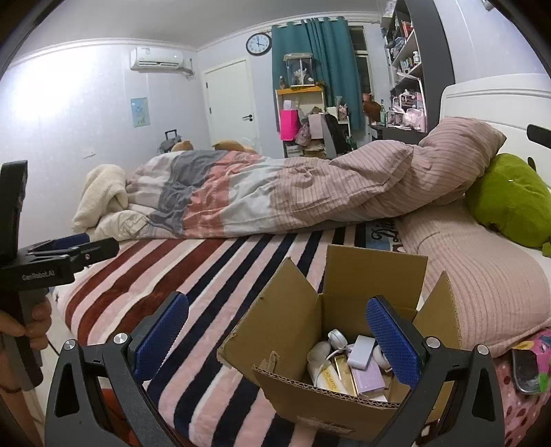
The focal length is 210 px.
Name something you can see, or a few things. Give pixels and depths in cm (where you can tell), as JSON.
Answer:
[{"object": "open cardboard box", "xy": [296, 323], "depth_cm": 22.8}, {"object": "striped blanket", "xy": [207, 275], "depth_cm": 49.0}, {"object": "cream tube", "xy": [329, 373], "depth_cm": 22.5}, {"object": "green plush", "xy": [513, 199]}, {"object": "lilac box", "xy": [370, 378], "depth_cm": 20.4}, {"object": "pink-striped pillow", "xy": [482, 275]}]

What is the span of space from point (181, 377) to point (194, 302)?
176mm

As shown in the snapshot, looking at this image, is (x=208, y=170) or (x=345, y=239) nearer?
(x=345, y=239)

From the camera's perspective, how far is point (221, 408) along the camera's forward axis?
0.705 ft

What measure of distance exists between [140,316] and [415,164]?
0.755 m

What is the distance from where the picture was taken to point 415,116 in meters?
1.089

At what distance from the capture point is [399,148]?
0.393 metres

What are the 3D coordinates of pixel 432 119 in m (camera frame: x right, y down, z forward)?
(1.021, -0.744, 0.936)

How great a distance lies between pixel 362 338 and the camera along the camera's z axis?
0.252 m

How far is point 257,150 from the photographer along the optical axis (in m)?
3.066

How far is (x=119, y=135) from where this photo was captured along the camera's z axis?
1.758m

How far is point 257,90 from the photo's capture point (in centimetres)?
259.9

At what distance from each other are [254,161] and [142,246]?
53.2 cm

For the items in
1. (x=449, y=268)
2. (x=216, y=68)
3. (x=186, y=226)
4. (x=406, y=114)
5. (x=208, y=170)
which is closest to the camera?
(x=449, y=268)

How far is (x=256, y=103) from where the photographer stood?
2714 mm

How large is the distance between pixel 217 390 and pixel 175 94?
3391 mm

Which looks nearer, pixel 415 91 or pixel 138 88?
pixel 415 91

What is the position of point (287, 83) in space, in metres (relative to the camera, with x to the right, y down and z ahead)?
(0.164, -1.999, 2.284)
